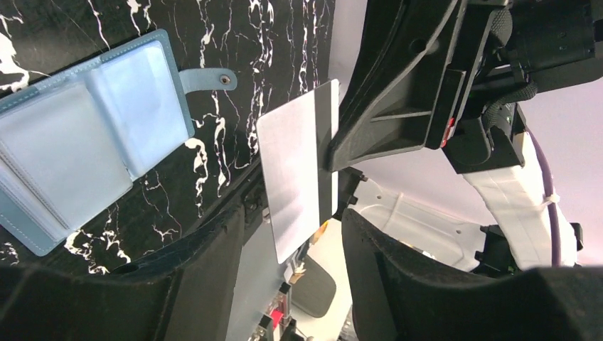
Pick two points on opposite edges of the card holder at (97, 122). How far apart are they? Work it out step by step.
Real size ≈ 9.8 cm
Edges: (59, 73), (138, 177)
Size in pixels = √((138 - 59)² + (177 - 73)²) = 131 px
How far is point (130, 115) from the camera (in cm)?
23.3
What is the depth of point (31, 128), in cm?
17.7
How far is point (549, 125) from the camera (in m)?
0.536
